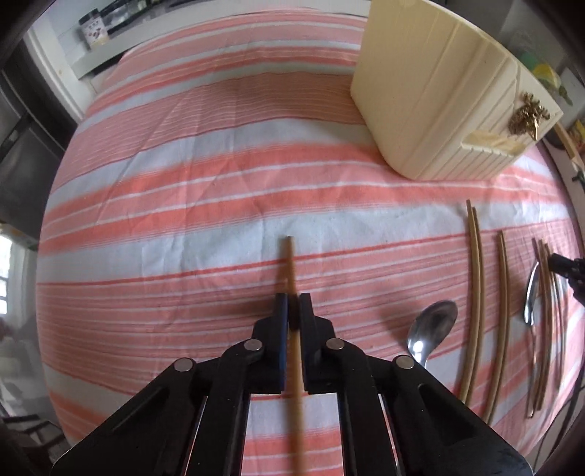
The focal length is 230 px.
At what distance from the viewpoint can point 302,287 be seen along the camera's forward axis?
0.404 ft

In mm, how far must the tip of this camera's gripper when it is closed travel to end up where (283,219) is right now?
49

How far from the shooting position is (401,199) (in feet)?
0.461

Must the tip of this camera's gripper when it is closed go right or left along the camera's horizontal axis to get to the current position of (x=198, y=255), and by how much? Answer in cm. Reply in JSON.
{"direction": "left", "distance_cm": 5.4}

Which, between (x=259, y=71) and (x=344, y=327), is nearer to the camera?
(x=344, y=327)

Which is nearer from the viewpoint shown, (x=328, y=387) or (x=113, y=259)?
(x=328, y=387)

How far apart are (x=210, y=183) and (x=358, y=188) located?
0.098m

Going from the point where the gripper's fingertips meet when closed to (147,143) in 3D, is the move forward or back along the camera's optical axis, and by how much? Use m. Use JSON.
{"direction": "forward", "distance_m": 0.021}

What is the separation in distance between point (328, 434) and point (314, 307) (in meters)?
0.082

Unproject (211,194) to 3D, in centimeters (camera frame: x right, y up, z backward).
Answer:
(-5.1, 3.1, -13.7)

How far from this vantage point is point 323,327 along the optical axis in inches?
3.60

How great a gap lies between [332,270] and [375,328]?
43mm

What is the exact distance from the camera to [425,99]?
0.090 m

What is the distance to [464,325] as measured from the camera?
0.378 feet

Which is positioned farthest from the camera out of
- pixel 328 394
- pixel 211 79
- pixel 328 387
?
pixel 211 79

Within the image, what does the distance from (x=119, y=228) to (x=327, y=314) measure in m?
0.153

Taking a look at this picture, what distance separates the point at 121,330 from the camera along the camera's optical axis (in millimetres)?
110

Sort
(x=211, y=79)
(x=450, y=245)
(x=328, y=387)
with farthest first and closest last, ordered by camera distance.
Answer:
(x=211, y=79)
(x=450, y=245)
(x=328, y=387)

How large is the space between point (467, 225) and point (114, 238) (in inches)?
10.45

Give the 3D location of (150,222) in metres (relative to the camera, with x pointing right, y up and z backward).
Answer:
(-0.094, 0.013, -0.131)

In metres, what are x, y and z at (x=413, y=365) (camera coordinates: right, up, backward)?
(0.043, -0.043, -0.062)

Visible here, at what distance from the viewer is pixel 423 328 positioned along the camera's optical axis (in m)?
0.107

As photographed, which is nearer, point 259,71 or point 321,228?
point 321,228

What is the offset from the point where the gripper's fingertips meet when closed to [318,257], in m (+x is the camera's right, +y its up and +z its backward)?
(0.016, 0.026, 0.003)

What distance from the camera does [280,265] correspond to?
12.6cm

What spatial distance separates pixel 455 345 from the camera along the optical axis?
112mm

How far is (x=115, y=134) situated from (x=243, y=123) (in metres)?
0.142
